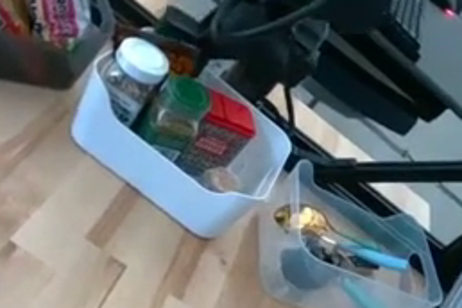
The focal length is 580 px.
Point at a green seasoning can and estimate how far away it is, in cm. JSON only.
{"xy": [179, 106], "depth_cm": 50.5}
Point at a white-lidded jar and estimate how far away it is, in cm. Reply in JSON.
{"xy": [131, 68], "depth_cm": 49.4}
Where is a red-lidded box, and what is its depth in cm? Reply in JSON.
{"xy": [228, 131], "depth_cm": 58.0}
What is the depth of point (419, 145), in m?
3.124
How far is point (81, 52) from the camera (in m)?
0.547
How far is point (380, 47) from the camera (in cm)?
110.1
